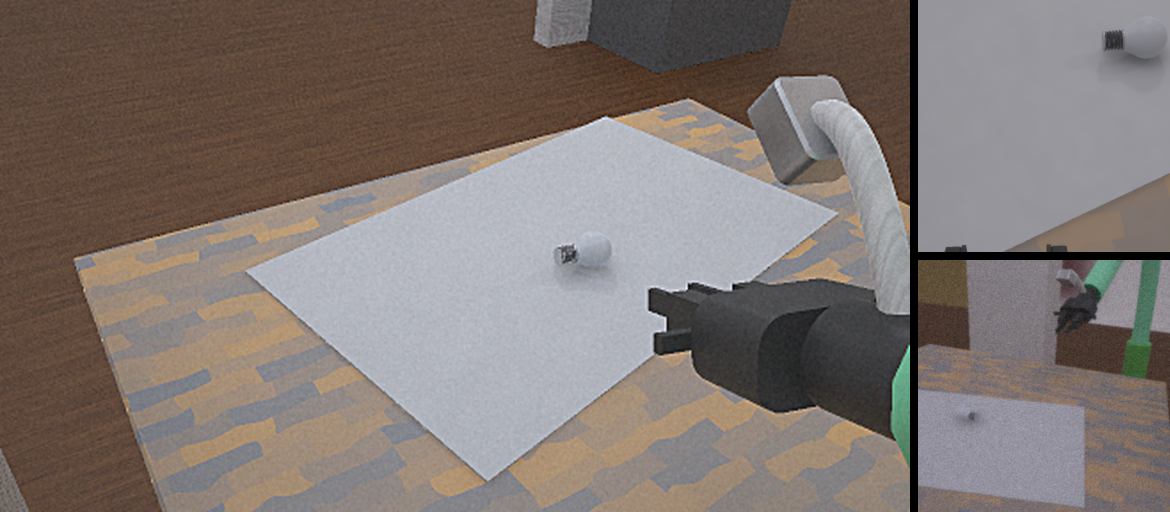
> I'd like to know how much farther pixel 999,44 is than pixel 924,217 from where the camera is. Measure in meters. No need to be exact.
0.10 m.
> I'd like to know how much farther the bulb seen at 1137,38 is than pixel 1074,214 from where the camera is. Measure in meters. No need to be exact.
0.06 m.
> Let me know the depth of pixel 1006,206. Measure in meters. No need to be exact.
0.28 m.
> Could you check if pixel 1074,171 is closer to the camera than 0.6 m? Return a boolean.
True
